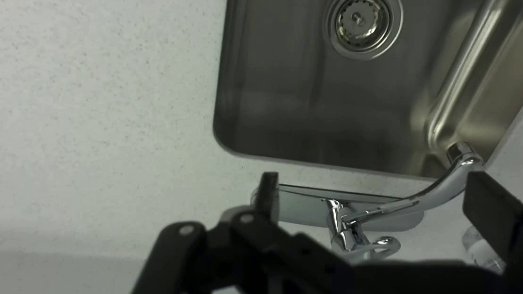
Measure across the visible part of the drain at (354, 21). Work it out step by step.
Actual size ≈ 11.3 cm
Edges: (327, 21), (402, 21)
Size in the image = 402 − 327 = 75 px
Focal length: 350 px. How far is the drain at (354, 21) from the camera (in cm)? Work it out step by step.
Depth = focal length × actual size ÷ size in the image = 350 × 11.3 ÷ 75 = 52.7 cm
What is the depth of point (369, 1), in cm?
50.6
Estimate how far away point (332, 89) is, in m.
0.560
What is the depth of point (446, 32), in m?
0.522
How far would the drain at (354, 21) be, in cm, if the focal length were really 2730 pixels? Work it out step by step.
Depth = focal length × actual size ÷ size in the image = 2730 × 11.3 ÷ 75 = 411.3 cm
